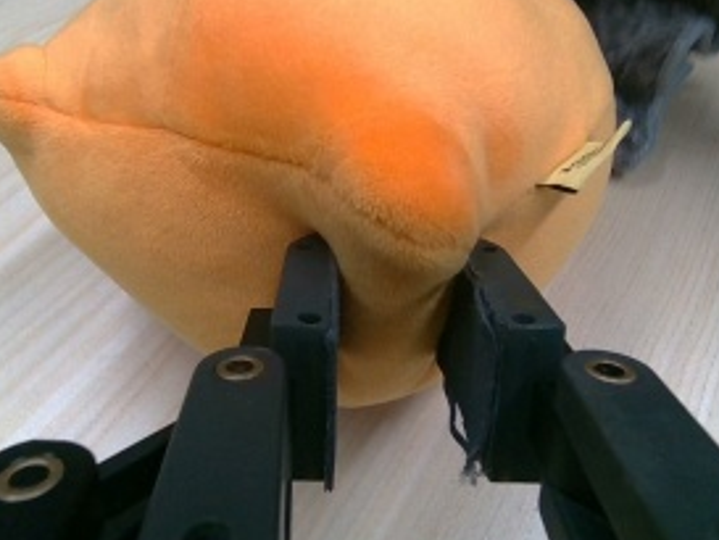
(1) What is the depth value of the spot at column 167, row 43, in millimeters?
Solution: 88 mm, roughly.
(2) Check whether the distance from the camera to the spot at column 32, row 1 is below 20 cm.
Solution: No
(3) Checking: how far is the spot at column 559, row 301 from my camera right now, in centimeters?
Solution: About 18.3 cm from the camera.
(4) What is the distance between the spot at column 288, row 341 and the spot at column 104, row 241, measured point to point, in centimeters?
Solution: roughly 4.9 cm
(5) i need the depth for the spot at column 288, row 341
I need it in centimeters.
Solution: It's about 7.3 cm away.
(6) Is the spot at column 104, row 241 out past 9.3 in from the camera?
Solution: No
